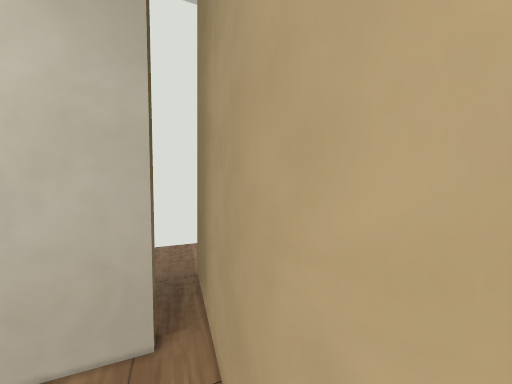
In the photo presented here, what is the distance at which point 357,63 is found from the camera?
0.740 ft

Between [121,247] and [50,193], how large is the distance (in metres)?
0.357

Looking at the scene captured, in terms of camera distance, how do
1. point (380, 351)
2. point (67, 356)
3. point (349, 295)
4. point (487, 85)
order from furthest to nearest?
point (67, 356) > point (349, 295) > point (380, 351) > point (487, 85)

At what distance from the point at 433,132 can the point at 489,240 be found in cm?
8.5

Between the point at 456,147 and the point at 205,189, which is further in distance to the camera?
the point at 205,189

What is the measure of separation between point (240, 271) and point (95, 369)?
98.3 cm

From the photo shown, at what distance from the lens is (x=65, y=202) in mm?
862

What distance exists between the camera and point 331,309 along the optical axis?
0.877 feet

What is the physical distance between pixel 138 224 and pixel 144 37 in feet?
2.811

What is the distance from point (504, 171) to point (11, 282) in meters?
1.400

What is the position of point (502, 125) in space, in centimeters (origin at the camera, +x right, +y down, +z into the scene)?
(15.5, -4.2, 12.7)

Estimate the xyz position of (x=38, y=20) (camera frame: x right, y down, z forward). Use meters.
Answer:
(-0.837, -0.660, 0.777)

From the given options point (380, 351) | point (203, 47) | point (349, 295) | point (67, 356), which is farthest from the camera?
point (203, 47)

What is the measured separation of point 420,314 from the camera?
0.170 m

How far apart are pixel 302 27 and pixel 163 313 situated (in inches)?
64.50

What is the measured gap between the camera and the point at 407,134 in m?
0.178

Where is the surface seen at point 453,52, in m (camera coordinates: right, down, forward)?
(0.145, -0.102, 0.148)

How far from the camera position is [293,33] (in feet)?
1.131

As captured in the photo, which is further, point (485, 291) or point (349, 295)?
point (349, 295)

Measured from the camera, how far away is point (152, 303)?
3.393ft

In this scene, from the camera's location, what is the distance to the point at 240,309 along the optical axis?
644 mm

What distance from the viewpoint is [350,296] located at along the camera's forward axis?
238mm

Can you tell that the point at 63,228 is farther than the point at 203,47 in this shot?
No
